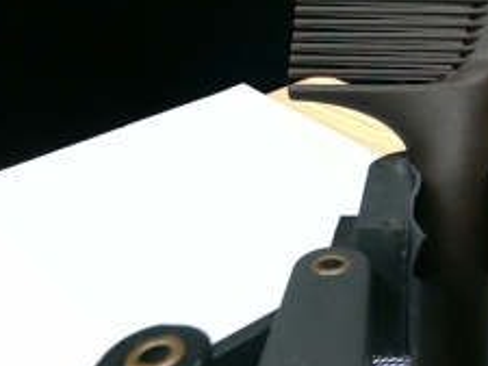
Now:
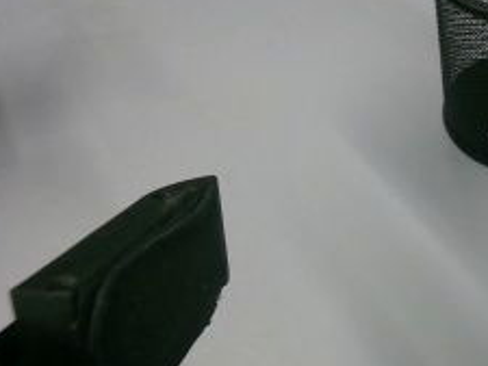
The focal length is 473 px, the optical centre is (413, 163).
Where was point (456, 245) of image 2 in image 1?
out of view
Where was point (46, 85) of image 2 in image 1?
out of view
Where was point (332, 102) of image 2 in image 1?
out of view
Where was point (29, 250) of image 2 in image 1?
out of view
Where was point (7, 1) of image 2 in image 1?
out of view
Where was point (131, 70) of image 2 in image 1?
out of view
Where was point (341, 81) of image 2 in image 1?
out of view
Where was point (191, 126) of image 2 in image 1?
out of view
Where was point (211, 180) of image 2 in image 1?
on the gripper
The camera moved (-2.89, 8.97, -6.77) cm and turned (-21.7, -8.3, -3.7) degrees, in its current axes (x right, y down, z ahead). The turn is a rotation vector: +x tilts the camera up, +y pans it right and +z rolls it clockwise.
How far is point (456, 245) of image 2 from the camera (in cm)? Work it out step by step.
Match in image 1: out of view, so can't triangulate
Depth by eye ≈ 22.0 cm
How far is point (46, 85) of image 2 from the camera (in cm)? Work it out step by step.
Match in image 1: out of view, so can't triangulate
Depth by eye ≈ 32.0 cm
